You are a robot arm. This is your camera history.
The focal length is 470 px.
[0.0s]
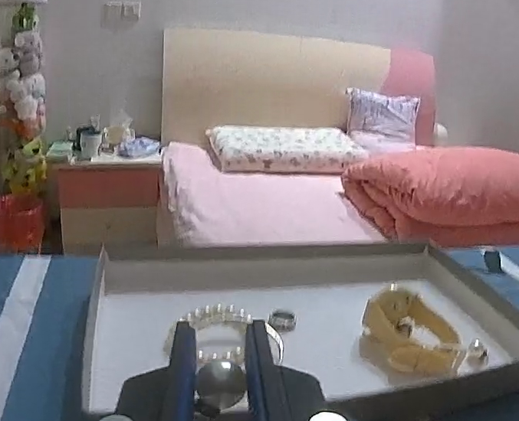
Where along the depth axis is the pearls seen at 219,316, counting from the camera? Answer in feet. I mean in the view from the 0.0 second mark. 1.2
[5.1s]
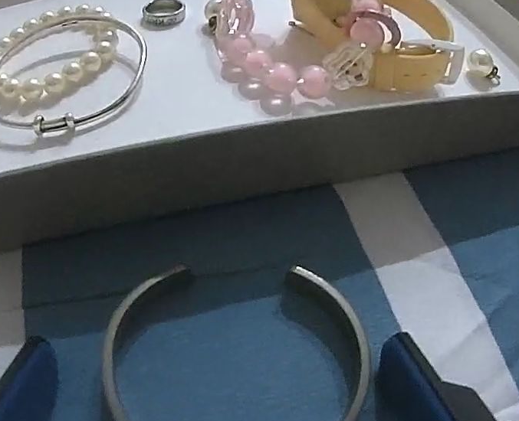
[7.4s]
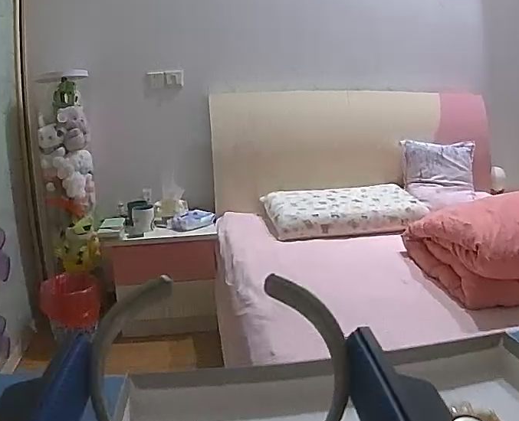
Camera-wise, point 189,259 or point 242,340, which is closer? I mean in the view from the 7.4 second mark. point 242,340
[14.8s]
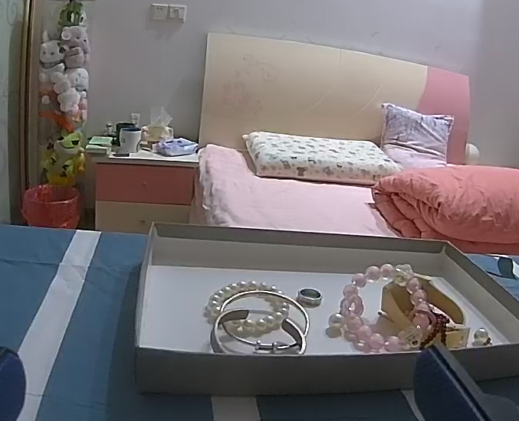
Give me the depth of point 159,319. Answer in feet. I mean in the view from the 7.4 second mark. 6.5
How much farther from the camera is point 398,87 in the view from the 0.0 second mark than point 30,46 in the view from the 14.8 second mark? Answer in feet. 1.3
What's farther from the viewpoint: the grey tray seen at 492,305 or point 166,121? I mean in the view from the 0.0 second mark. point 166,121
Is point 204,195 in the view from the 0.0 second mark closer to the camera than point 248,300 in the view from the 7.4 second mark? nope
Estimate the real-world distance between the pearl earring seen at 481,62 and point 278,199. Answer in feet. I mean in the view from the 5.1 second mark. 0.4
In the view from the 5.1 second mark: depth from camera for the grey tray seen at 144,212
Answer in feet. 0.4
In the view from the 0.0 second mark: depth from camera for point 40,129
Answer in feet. 6.5
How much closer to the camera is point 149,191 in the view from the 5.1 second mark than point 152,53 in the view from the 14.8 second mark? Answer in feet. 6.7
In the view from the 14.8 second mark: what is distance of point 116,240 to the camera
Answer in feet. 1.6
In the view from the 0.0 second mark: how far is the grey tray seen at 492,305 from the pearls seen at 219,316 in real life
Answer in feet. 0.8
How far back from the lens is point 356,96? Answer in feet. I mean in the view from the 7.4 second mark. 7.3
